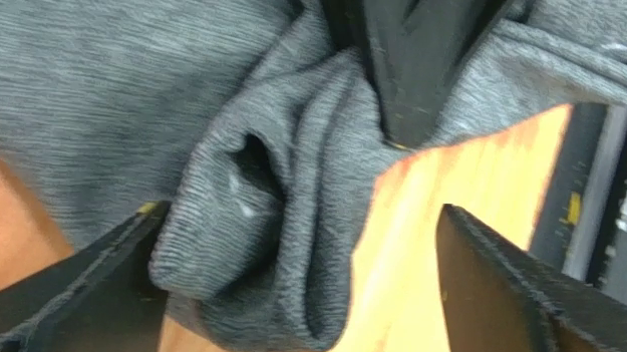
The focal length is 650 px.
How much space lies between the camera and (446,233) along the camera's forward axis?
14.1 cm

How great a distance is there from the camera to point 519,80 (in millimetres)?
215

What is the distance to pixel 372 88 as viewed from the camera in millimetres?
175

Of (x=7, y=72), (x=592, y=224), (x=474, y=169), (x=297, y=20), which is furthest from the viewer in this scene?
(x=592, y=224)

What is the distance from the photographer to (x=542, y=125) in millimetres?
245

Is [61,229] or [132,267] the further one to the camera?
[61,229]

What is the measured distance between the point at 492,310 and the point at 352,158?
66 millimetres

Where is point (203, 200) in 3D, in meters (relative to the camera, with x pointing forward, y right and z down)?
(0.143, -0.024, 0.005)

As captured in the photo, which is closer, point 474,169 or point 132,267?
point 132,267

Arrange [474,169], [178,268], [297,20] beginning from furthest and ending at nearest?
[474,169], [297,20], [178,268]

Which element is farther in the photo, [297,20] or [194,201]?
[297,20]

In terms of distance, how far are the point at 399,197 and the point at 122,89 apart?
0.306 ft

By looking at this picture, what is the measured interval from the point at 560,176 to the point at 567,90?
0.049 m

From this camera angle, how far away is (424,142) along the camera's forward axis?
0.185 meters

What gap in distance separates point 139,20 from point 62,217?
5.6cm

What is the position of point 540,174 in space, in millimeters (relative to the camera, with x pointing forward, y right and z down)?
(243, 84, -1)

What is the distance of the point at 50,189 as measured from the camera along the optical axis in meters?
0.162

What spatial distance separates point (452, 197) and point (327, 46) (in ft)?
0.233

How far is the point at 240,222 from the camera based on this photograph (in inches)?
5.88

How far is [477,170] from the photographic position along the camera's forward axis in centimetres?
22.8

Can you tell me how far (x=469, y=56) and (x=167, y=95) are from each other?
0.084 metres

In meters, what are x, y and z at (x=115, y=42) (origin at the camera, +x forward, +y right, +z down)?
(0.171, -0.053, -0.036)

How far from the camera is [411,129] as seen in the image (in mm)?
181
